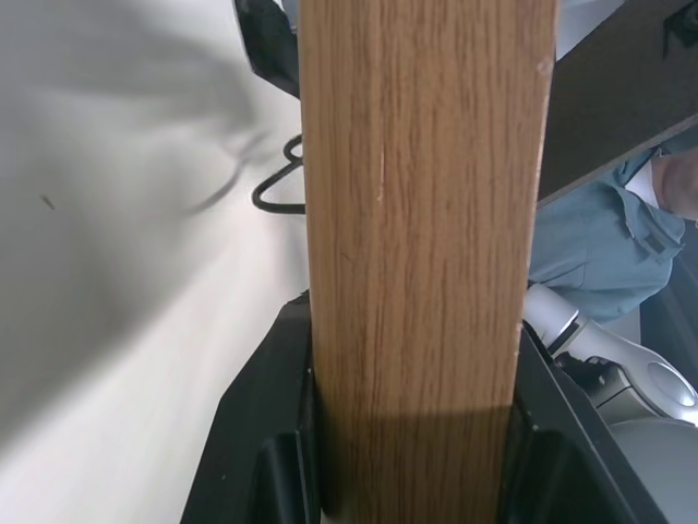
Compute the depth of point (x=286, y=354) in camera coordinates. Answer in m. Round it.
0.07
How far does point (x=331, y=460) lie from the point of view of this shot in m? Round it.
0.07
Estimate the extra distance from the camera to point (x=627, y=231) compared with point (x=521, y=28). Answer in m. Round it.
0.79
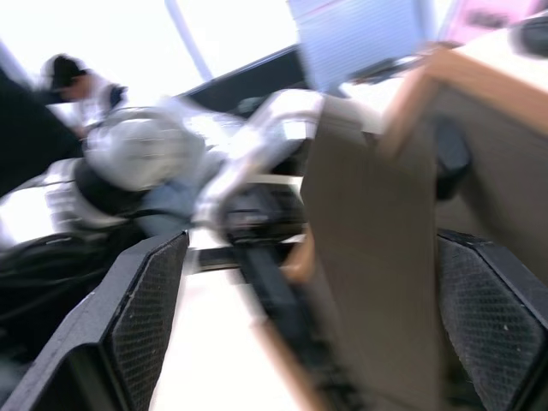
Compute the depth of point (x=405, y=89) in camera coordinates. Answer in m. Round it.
0.11
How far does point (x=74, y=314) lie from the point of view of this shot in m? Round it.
0.06
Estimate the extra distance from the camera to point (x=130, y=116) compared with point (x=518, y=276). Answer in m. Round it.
0.17
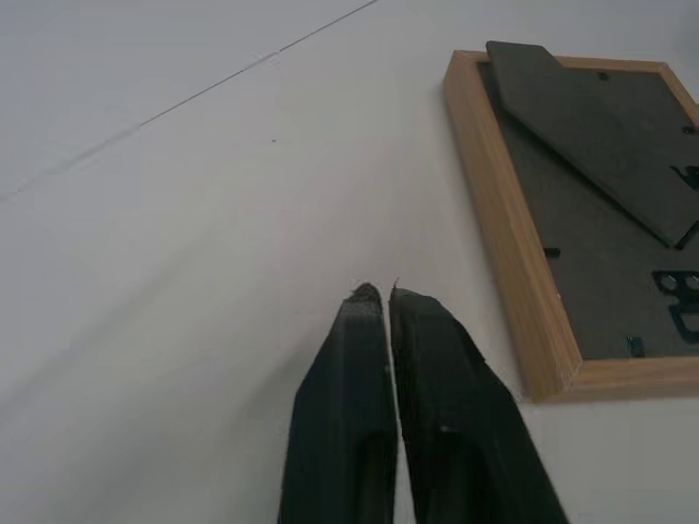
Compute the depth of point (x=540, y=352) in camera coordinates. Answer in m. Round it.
0.14
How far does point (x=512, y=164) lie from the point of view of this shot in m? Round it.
0.18
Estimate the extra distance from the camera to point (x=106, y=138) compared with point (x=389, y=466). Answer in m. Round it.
0.14
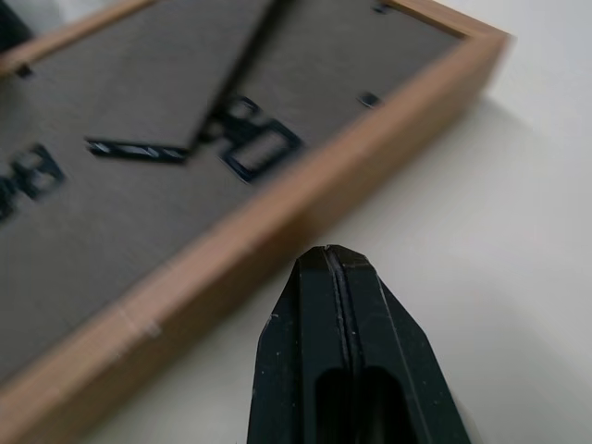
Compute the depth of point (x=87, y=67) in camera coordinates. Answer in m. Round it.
0.14
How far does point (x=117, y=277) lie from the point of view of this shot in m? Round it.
0.08
